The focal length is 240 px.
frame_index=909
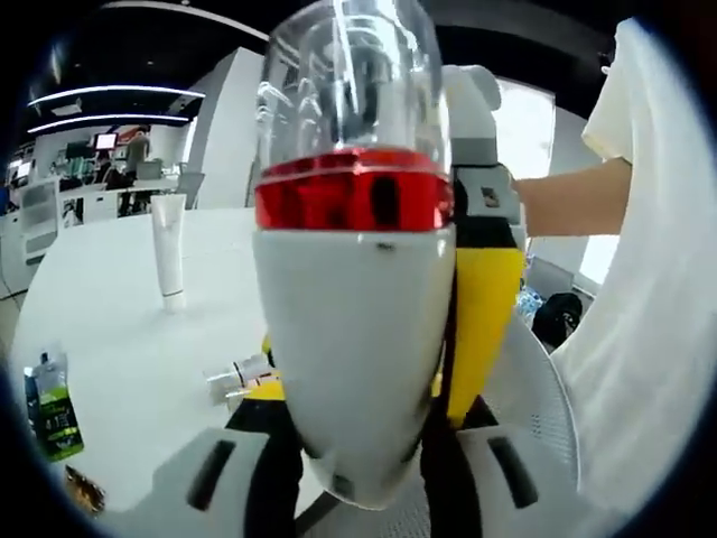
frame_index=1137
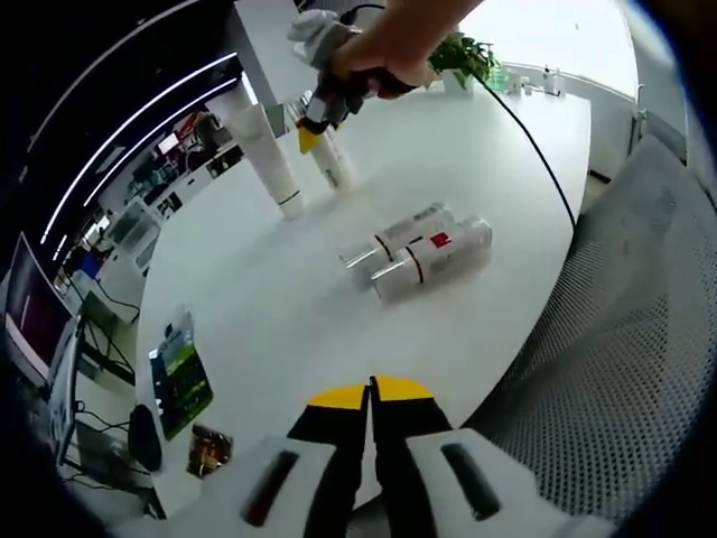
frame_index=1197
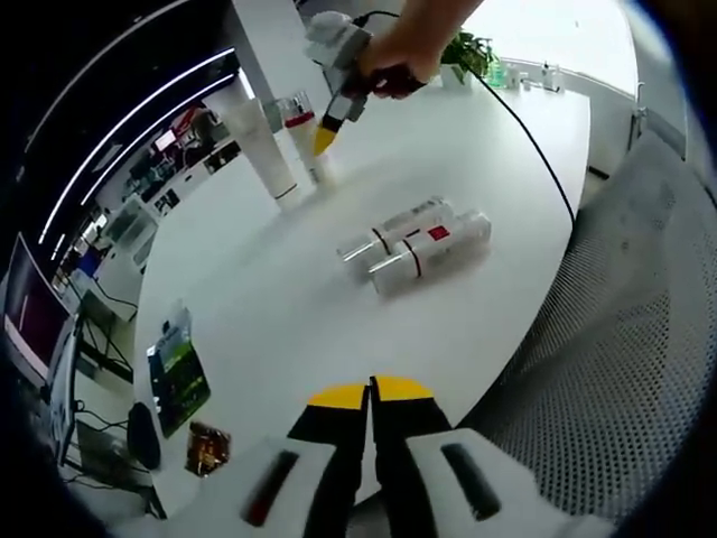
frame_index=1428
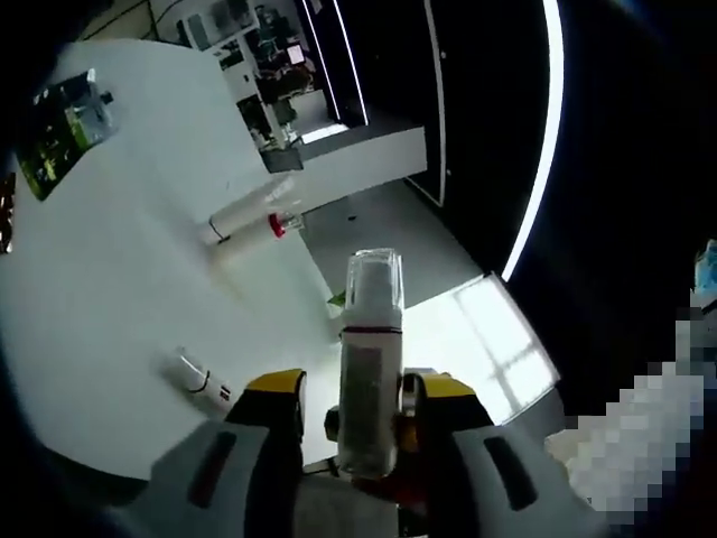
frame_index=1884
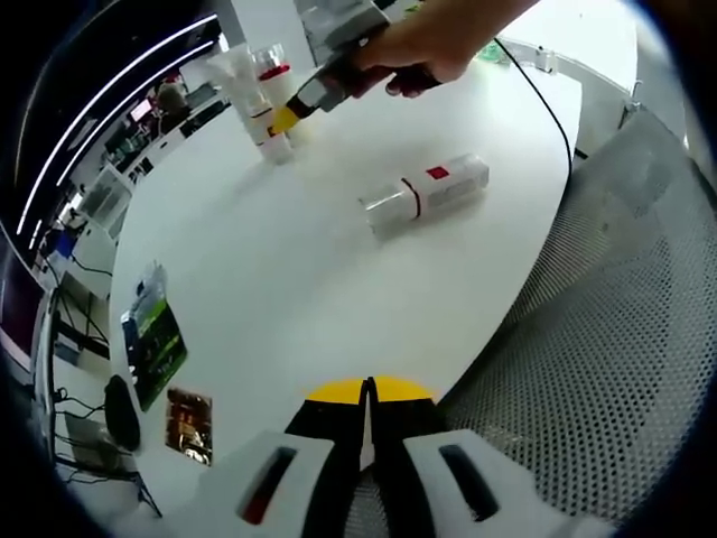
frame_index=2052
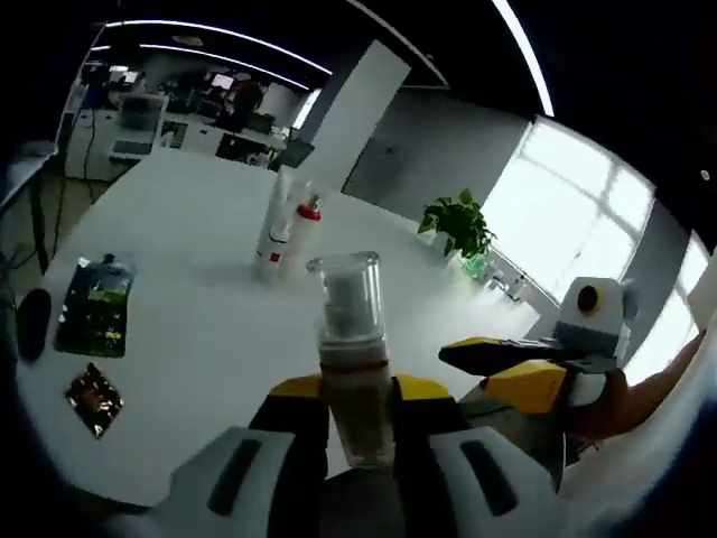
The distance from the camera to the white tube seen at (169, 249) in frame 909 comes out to 25.9 centimeters.
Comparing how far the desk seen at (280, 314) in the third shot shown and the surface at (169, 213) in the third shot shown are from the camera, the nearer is the desk seen at (280, 314) in the third shot shown.
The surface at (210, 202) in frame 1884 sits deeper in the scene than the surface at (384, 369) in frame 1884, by 14.8 centimeters.
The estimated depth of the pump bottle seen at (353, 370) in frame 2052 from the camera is 8.6 centimeters.
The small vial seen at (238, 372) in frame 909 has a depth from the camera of 21.3 centimeters.
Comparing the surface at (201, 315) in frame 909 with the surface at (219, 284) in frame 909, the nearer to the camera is the surface at (201, 315) in frame 909.
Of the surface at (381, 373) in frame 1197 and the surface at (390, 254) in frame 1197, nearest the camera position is the surface at (381, 373) in frame 1197.
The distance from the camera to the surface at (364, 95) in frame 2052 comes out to 235.8 centimeters.
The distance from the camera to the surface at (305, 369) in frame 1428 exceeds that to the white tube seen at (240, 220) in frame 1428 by 24.7 centimeters.
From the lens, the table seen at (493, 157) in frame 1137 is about 32.3 centimeters away.
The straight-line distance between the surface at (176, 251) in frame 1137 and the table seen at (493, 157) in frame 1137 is 71.8 centimeters.
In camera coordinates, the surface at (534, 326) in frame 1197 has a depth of 14.7 centimeters.
